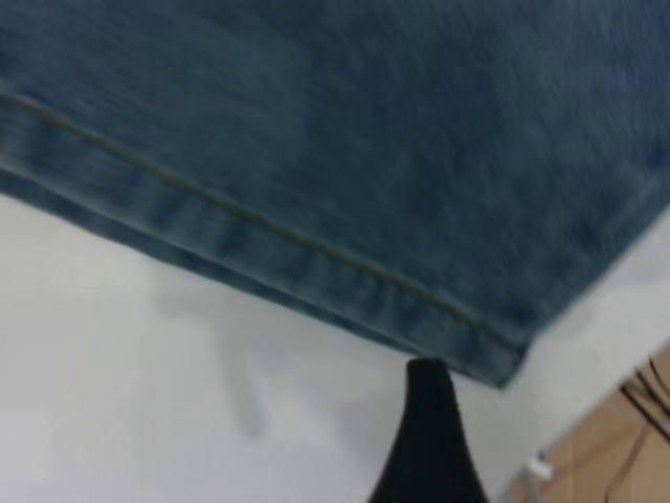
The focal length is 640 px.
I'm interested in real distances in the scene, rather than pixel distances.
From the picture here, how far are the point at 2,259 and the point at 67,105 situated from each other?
0.046 metres

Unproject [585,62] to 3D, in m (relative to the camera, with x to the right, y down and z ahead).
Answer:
(0.060, -0.049, 0.161)

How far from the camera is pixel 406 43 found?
157 millimetres

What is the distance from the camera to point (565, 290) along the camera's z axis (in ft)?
0.605

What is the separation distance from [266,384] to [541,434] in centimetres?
9.2

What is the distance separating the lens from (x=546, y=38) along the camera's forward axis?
0.519 ft

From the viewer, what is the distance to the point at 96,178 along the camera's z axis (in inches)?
6.60

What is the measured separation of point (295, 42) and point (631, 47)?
82 millimetres

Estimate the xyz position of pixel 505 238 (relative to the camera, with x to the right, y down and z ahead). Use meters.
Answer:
(0.045, -0.006, 0.179)

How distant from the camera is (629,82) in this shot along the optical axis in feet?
0.532

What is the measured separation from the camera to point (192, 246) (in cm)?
17.3

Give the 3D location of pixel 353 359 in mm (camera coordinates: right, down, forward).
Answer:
(3, 30, 191)

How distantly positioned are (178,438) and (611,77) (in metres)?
0.159

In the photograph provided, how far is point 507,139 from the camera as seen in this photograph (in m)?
0.169

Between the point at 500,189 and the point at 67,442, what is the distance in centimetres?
14.9

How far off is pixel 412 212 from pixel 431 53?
41 mm

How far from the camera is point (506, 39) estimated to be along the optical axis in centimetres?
15.8

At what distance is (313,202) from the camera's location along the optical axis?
173 millimetres
